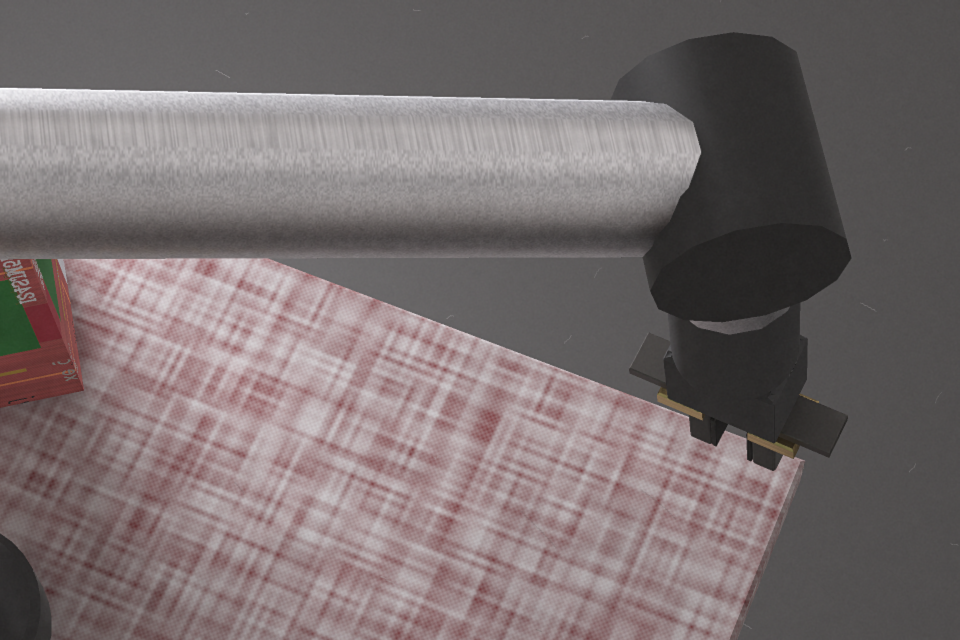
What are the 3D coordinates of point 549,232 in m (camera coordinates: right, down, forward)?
(0.023, -0.029, 0.774)

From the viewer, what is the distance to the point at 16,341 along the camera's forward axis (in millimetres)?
1080

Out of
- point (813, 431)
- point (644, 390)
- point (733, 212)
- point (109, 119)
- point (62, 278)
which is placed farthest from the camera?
point (644, 390)

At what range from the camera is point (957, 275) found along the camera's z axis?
6.410 ft

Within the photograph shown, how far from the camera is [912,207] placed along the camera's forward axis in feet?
6.507

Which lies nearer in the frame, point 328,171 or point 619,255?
point 328,171

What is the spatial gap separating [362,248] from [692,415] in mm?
273

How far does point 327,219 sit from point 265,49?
4.420ft

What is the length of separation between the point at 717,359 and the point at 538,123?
0.162 meters

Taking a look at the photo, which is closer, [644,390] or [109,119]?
[109,119]

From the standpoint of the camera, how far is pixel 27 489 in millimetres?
1117

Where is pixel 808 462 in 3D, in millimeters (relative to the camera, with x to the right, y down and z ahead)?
(265, 115, 1882)

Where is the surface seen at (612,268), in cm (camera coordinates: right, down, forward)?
(11.1, -4.3, 196.4)

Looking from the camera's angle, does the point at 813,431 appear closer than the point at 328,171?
No

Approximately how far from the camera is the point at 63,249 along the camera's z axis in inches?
28.68

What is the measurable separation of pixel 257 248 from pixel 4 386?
40.4 centimetres

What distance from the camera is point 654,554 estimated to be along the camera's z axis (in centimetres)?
109.6

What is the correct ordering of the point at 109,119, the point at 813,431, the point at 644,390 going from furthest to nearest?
1. the point at 644,390
2. the point at 813,431
3. the point at 109,119

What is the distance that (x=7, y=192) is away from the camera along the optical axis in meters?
0.709

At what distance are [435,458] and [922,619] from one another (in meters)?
0.809

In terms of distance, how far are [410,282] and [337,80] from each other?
211 millimetres

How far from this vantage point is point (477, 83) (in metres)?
2.048

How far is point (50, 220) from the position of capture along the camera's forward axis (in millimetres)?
716
